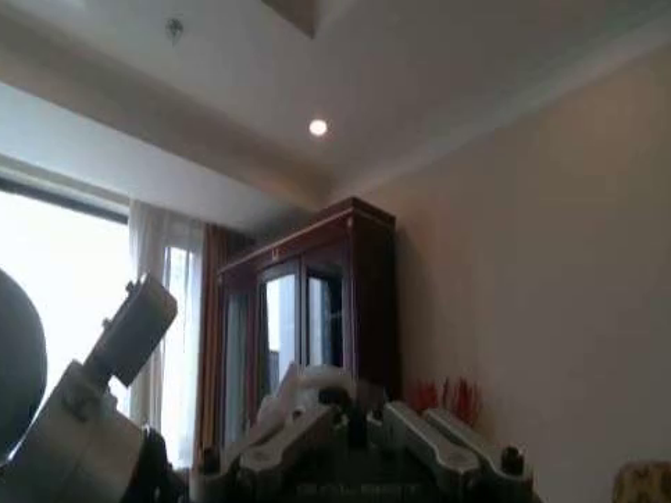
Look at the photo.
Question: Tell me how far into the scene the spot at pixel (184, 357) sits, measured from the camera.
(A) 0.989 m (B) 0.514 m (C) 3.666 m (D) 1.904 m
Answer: (C) 3.666 m

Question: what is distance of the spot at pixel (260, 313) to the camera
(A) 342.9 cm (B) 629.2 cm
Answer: (A) 342.9 cm

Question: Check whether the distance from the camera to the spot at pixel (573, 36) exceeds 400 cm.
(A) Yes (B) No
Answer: (B) No

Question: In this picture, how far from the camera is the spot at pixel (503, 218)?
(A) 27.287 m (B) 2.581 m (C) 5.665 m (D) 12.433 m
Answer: (B) 2.581 m

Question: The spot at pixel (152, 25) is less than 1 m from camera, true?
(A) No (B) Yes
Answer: (A) No

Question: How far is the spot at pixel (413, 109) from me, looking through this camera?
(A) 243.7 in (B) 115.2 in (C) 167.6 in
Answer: (B) 115.2 in

